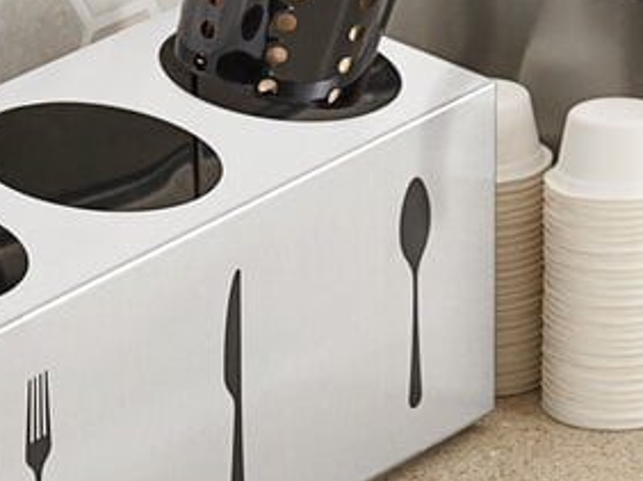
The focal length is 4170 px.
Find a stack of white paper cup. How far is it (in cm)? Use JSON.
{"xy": [616, 270], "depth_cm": 197.0}
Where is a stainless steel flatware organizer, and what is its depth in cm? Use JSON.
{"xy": [44, 365], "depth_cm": 174.8}
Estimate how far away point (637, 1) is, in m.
2.01
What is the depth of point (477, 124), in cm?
194.6
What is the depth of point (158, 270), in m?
1.79
